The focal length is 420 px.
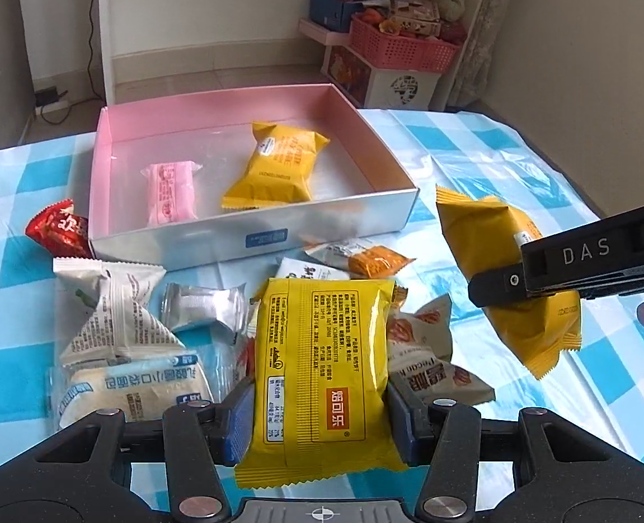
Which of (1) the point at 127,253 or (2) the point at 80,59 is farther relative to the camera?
(2) the point at 80,59

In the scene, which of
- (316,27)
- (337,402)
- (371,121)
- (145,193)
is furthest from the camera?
(316,27)

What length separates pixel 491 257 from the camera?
0.690 ft

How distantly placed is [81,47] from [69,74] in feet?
0.29

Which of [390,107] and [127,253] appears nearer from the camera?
[127,253]

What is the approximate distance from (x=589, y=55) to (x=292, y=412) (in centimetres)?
112.2

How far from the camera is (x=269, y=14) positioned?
3.924 feet

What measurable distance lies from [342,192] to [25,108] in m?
0.98

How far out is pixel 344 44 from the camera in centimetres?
115.9

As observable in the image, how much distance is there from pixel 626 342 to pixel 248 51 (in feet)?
4.37

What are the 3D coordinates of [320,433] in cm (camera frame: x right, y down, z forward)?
(0.0, 5.5, 12.7)

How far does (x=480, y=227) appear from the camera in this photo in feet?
0.70

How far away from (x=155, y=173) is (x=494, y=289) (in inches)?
10.78

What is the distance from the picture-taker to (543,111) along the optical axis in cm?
100.9

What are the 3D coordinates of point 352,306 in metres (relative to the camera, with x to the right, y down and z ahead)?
(0.011, 0.016, 0.153)

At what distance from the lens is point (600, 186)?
2.980 feet

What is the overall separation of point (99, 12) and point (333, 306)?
84.6cm

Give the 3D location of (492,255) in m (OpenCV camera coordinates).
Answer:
(0.091, -0.004, 0.210)

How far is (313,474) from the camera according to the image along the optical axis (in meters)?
0.13

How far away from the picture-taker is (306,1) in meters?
1.20

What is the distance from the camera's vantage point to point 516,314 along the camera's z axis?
195mm

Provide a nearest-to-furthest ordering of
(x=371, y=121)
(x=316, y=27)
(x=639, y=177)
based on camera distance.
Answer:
(x=371, y=121), (x=639, y=177), (x=316, y=27)

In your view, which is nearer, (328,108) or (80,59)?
(328,108)
